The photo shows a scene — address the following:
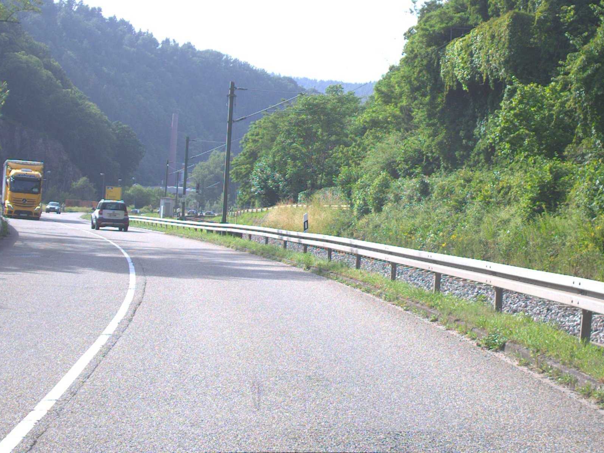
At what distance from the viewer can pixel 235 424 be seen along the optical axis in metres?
9.08

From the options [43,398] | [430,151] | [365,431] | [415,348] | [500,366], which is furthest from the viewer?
[430,151]

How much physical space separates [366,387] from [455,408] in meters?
1.28

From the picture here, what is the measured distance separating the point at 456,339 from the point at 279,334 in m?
2.10

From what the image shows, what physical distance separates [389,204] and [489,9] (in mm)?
9925

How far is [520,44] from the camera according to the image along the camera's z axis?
1957 inches

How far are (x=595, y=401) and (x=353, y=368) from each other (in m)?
2.56

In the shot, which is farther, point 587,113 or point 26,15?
point 26,15

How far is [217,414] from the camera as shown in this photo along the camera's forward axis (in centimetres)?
948

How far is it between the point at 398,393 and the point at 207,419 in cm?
197

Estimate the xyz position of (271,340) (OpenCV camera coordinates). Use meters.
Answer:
(-0.35, 1.29, 14.75)

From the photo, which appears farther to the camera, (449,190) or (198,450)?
(449,190)

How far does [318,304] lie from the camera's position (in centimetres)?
2035

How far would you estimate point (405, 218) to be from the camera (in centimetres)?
5418

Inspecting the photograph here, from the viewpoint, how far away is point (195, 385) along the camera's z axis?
1098 cm

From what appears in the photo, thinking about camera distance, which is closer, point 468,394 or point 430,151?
point 468,394

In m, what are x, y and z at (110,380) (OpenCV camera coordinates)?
(-1.66, 1.32, 11.17)

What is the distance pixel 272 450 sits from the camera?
802 centimetres

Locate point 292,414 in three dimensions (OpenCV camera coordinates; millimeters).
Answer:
(-68, 1382, 9558)

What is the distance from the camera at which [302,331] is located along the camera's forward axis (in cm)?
1580

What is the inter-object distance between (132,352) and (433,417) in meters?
4.55

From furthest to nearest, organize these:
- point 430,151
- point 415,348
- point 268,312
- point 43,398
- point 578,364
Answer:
1. point 430,151
2. point 268,312
3. point 415,348
4. point 578,364
5. point 43,398

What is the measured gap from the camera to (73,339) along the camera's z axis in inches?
568
